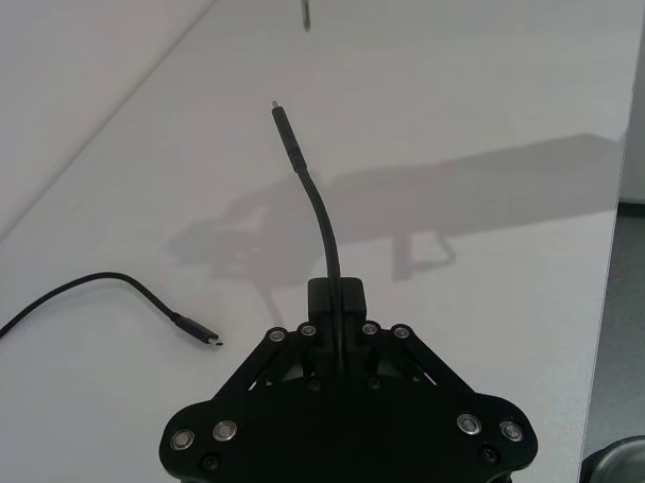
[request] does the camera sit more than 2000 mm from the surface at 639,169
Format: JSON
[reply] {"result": false}
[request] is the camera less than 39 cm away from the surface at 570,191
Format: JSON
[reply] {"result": true}
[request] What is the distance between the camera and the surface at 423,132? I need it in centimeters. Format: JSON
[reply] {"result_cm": 34.2}
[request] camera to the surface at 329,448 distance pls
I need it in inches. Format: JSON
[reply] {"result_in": 3.6}
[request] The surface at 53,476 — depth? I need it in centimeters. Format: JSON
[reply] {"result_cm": 23.4}
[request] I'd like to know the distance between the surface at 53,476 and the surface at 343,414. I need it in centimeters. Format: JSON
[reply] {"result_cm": 22.7}
